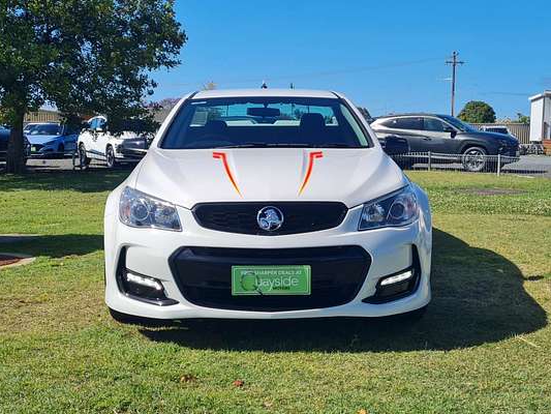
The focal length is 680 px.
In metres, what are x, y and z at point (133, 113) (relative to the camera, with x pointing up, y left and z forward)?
(2.36, 3.57, 17.22)

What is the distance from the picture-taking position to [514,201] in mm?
11269

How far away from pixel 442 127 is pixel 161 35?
816cm

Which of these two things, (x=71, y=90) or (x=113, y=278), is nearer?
(x=113, y=278)

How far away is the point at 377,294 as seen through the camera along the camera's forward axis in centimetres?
380

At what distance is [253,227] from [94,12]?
13276 millimetres

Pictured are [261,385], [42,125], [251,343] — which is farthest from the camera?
[42,125]

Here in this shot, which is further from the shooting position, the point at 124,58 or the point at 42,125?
the point at 42,125

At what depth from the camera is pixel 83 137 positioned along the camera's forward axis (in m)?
21.4

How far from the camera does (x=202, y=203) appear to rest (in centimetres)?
372

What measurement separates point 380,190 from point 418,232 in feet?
1.05

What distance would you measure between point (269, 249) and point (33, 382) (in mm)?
1337

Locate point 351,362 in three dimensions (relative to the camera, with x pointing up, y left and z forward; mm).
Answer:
(-820, -403, 3602)

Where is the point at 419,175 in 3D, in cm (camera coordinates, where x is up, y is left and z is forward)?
(77, -350, 1664)

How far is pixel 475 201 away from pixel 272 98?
667 cm

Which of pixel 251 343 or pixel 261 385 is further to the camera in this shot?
pixel 251 343

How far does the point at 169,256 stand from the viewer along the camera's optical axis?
3687 mm

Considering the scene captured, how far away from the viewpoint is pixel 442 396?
3.15 meters

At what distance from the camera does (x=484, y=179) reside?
15.6 metres

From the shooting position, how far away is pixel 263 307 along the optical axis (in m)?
3.74

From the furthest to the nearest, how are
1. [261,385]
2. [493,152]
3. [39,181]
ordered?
[493,152]
[39,181]
[261,385]

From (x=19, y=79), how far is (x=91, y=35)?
224cm

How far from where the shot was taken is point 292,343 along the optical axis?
392 centimetres
